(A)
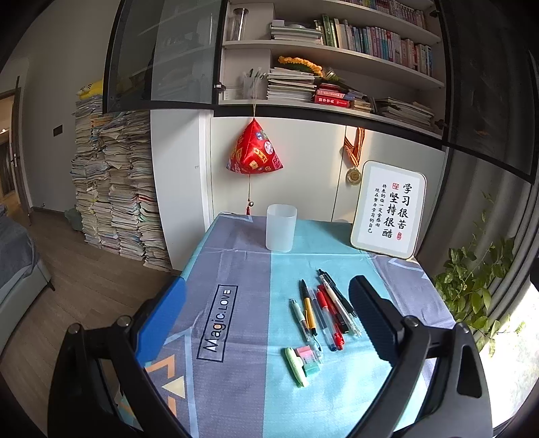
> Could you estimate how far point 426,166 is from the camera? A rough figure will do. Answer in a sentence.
The distance from the camera to point 426,166 comes out to 703 mm.
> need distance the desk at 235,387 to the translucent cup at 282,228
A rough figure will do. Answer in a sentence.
The direct distance between the desk at 235,387 and the translucent cup at 282,228 works out to 335 mm.
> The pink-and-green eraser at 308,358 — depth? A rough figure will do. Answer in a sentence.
In camera coordinates, the pink-and-green eraser at 308,358 has a depth of 248 mm.
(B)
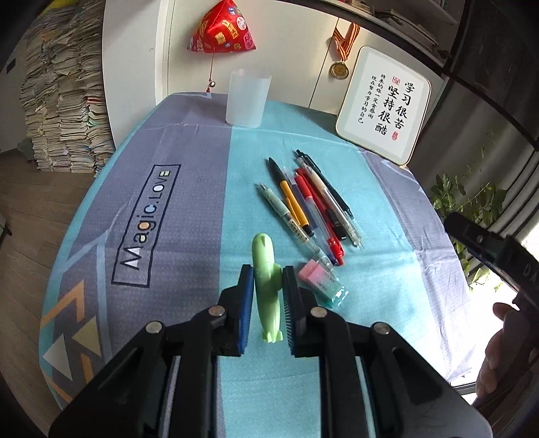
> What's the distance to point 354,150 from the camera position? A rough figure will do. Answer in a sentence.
Point 354,150 is at a depth of 371 mm.
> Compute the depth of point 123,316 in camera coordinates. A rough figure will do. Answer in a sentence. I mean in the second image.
Relative to the camera, point 123,316 sits at a depth of 124 mm.
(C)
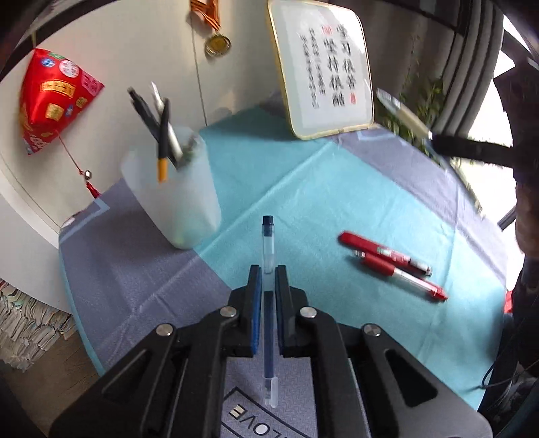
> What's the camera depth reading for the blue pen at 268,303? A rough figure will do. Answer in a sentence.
In camera coordinates, the blue pen at 268,303 has a depth of 113 mm.
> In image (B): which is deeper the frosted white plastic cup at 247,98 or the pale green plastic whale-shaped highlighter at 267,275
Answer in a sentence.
Between the frosted white plastic cup at 247,98 and the pale green plastic whale-shaped highlighter at 267,275, the object deeper in the scene is the frosted white plastic cup.
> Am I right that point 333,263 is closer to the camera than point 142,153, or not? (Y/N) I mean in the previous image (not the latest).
Y.
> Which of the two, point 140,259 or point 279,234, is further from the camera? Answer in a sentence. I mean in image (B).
Depth comparison of point 140,259 and point 279,234: the farther is point 279,234.
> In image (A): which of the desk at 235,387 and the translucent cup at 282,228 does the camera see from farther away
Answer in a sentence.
Between the desk at 235,387 and the translucent cup at 282,228, the more distant from the lens is the translucent cup.
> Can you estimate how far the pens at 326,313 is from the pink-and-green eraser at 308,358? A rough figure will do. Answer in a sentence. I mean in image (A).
The real-world distance between the pink-and-green eraser at 308,358 and the pens at 326,313 is approximately 98 mm.
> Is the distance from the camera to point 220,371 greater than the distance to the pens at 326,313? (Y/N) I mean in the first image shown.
N.
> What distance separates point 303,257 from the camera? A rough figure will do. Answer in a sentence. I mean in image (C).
Point 303,257 lies at roughly 196 mm from the camera.
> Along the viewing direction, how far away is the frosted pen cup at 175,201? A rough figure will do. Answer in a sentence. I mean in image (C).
The range from the camera to the frosted pen cup at 175,201 is 145 mm.
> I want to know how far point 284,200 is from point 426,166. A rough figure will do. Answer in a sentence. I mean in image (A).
Going straight from point 284,200 to point 426,166 covers 670 mm.
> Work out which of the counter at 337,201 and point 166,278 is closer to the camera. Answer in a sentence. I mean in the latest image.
Between the counter at 337,201 and point 166,278, the one more in the foreground is point 166,278.
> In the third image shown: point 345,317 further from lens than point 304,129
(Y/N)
N.
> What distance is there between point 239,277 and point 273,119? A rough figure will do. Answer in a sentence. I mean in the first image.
Going straight from point 239,277 to point 273,119 covers 575 mm.
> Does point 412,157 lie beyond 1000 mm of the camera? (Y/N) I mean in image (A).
N.
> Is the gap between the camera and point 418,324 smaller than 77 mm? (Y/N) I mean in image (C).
N.
